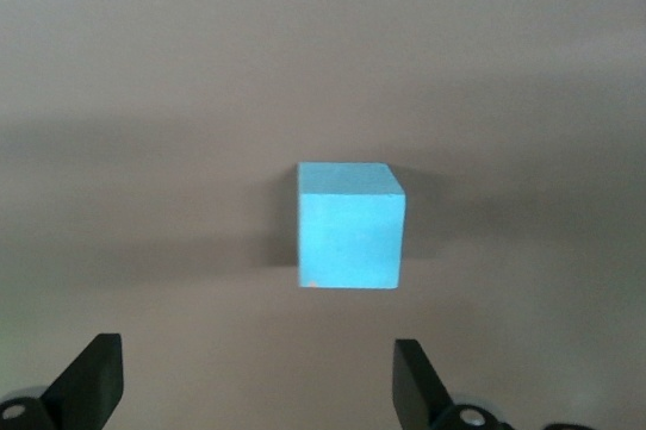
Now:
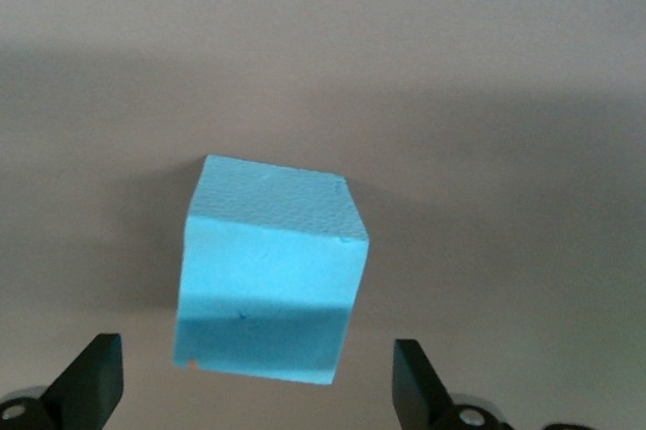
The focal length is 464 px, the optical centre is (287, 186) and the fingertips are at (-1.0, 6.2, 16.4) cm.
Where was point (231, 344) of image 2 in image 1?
[333, 270]
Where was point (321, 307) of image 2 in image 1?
[381, 239]
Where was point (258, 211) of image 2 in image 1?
[337, 188]
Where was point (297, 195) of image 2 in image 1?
[359, 177]
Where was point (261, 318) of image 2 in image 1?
[348, 251]
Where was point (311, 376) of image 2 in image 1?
[384, 284]
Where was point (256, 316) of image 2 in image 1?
[345, 250]
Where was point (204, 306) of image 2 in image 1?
[315, 247]
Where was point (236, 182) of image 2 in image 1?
[321, 175]
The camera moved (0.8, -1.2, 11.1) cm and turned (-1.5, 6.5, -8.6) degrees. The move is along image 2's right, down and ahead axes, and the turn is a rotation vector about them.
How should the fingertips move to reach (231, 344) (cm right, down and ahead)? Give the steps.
Same point in image 1: (333, 270)
Lens distortion: small
With the camera's turn undone = (333, 270) rotated by (1.5, -6.5, 8.6) degrees = (268, 259)
Parallax in y = 259 - 344 = -85 px
Pixels from centre = 259 - 186 = 73 px
Depth = (focal length * move down - pixels from centre * move ahead) / parallax = (464 * (-1.2) - 73 * 11.1) / (-85) = (-556.8 - 810.3) / (-85) = -1367.1 / (-85) = 16.1 cm
Right of the camera = (x - centre x) * depth / focal length = (231 - 287) * 16.1 / 464 = -1.9 cm
Down from the camera = (y - centre y) * depth / focal length = (344 - 186) * 16.1 / 464 = 5.5 cm
From the fingertips = (right, down, depth) - fingertips = (-1.9, 5.5, 16.1) - (-1.0, 6.2, 16.4) = (-0.9, -0.7, -0.3) cm
Between the fingers? yes
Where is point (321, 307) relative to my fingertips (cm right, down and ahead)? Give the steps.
Same point in image 1: (381, 239)
Lens distortion: small
With the camera's turn undone = (381, 239) rotated by (1.5, -6.5, 8.6) degrees = (319, 235)
Parallax in y = 235 - 307 = -72 px
Pixels from centre = 235 - 186 = 49 px
Depth = (focal length * move down - pixels from centre * move ahead) / parallax = (464 * (-1.2) - 49 * 11.1) / (-72) = (-556.8 - 543.9) / (-72) = -1100.7 / (-72) = 15.3 cm
Right of the camera = (x - centre x) * depth / focal length = (321 - 287) * 15.3 / 464 = 1.1 cm
Down from the camera = (y - centre y) * depth / focal length = (307 - 186) * 15.3 / 464 = 4.0 cm
From the fingertips = (right, down, depth) - fingertips = (1.1, 4.0, 15.3) - (-1.0, 6.2, 16.4) = (2.1, -2.2, -1.1) cm
Between the fingers? no
